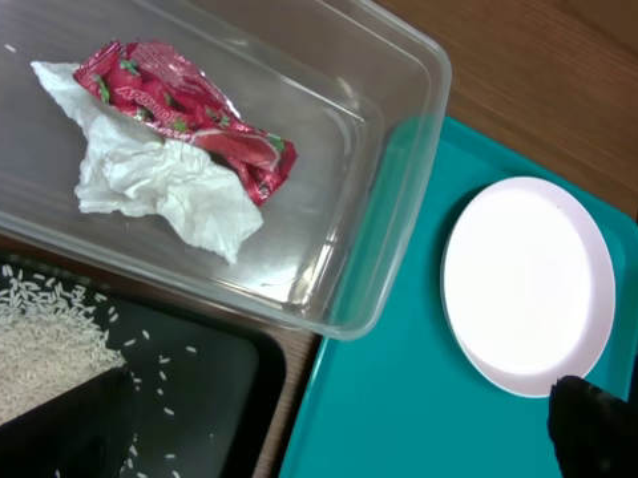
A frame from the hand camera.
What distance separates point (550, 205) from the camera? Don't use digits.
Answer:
Thirty-nine centimetres
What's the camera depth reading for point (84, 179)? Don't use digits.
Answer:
Twenty-six centimetres
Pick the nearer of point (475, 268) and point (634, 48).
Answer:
Point (475, 268)
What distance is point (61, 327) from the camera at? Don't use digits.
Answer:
Twenty-seven centimetres
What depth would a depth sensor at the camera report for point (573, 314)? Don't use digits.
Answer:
Thirty-nine centimetres
